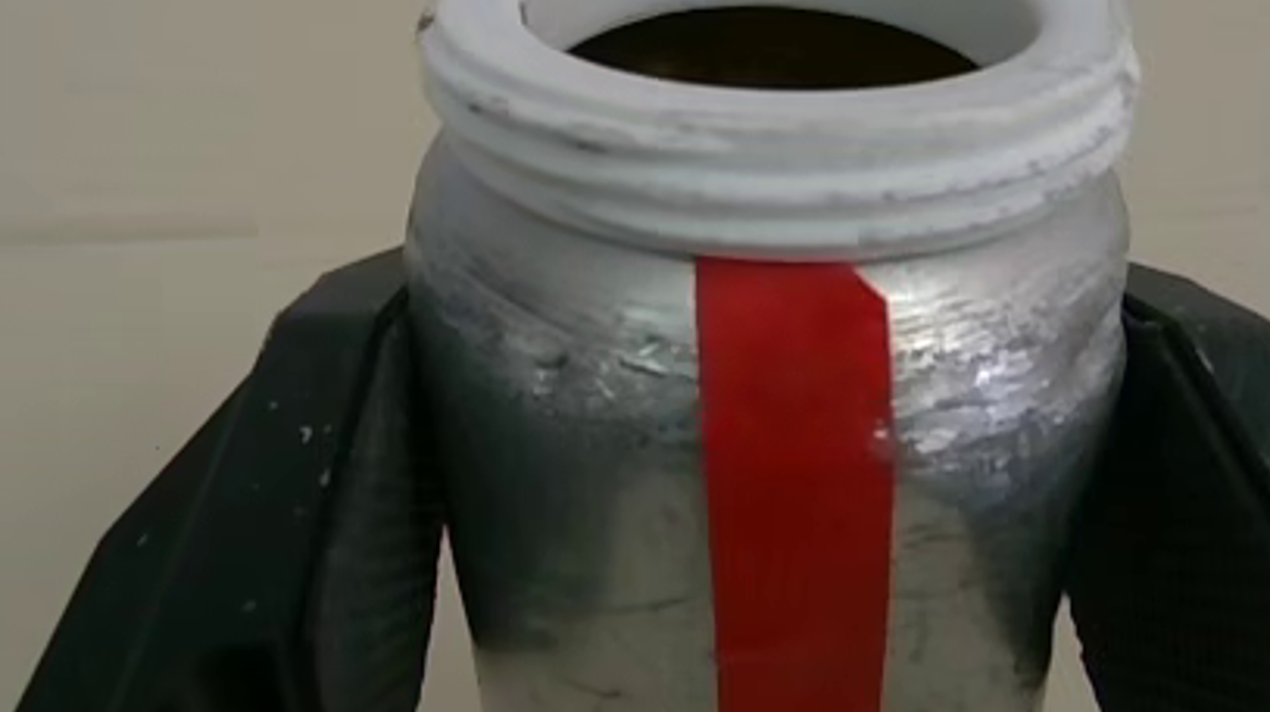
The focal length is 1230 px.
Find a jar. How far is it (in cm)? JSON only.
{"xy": [772, 479], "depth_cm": 6.4}
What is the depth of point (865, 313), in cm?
6.3
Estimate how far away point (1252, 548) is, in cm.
6.3
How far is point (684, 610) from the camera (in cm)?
6.9
